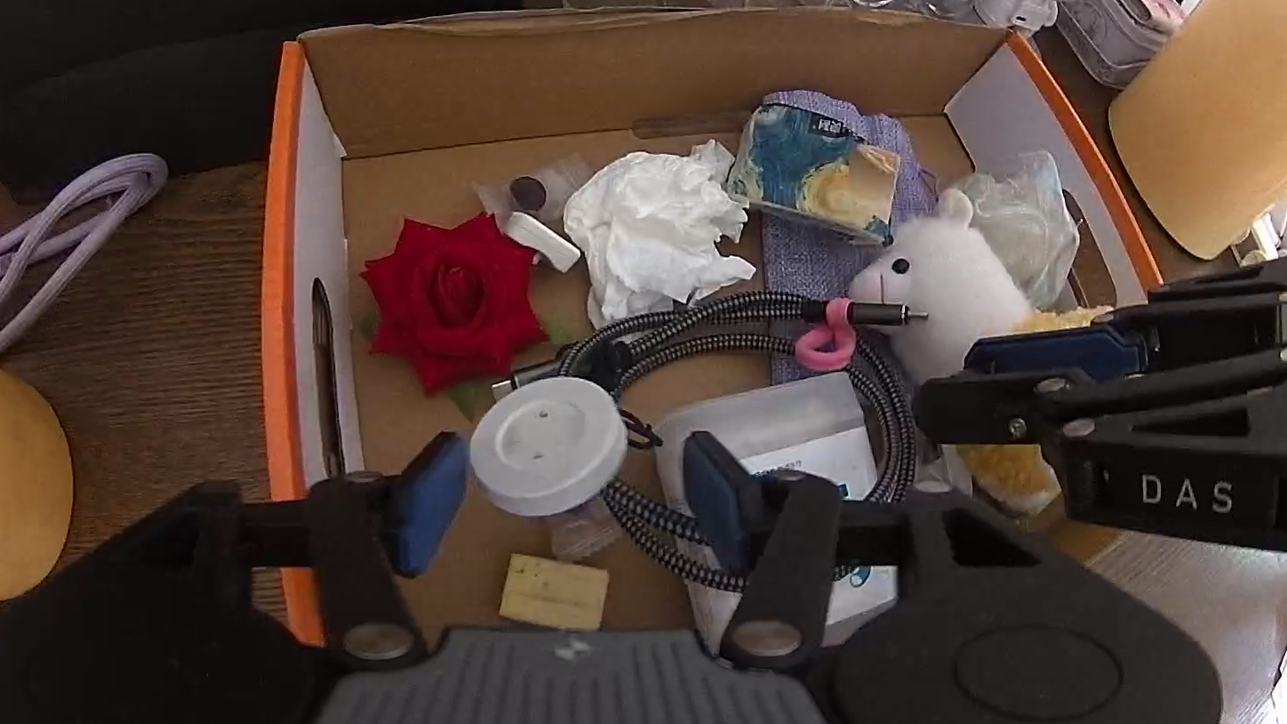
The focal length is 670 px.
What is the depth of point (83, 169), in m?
0.233
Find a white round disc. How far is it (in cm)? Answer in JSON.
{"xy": [547, 447], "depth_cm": 15.0}
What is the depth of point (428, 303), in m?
0.211
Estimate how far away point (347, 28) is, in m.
0.202
